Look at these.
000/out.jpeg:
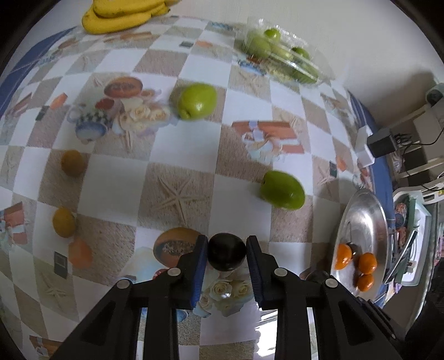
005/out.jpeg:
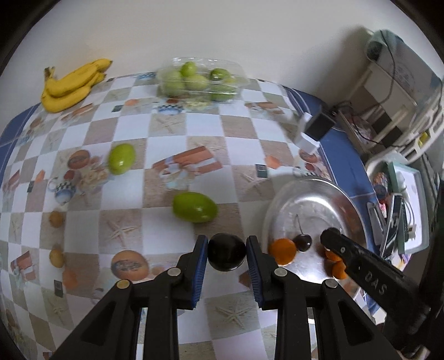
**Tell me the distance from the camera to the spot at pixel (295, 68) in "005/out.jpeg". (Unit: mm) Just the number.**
383

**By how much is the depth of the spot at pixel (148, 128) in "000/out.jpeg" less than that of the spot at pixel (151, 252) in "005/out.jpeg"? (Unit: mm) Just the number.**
35

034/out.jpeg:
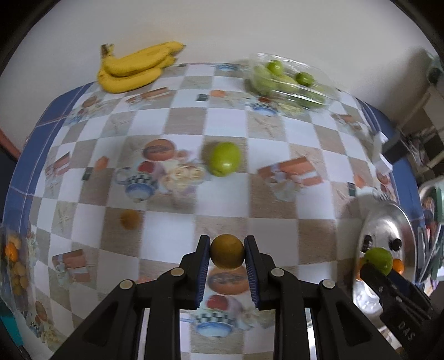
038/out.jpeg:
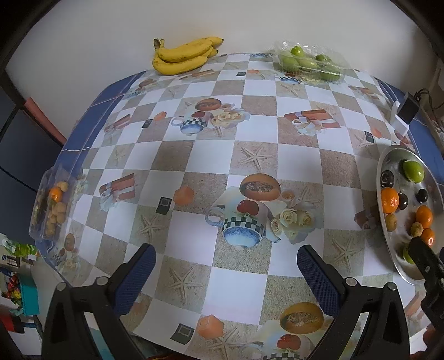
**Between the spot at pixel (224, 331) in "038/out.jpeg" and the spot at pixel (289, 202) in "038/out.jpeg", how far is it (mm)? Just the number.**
179

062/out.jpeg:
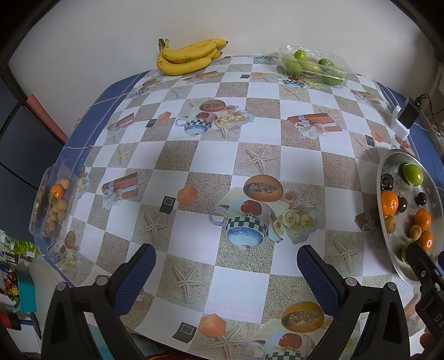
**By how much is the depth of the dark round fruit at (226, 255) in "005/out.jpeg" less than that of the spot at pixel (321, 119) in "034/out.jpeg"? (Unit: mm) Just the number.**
171

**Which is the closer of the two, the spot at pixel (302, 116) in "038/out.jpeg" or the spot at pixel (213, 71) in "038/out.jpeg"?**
spot at pixel (302, 116) in "038/out.jpeg"

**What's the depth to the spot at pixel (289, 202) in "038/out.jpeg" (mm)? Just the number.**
205

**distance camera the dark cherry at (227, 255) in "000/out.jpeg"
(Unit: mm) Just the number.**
114

